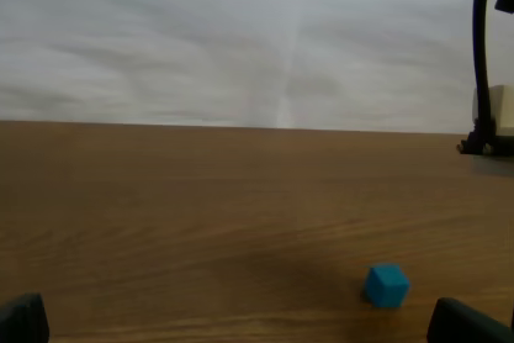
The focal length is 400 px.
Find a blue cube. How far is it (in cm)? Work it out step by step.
Pixel: (387, 285)
Edges: (363, 286), (409, 286)
Span in the image = 409 - 363 = 46 px
Real span ≈ 3.9 cm
Depth = focal length · real span / span in the image = 400 · 3.9 / 46 = 33.9 cm
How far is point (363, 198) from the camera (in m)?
0.52
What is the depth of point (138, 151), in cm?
55.0
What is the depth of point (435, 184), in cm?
58.0
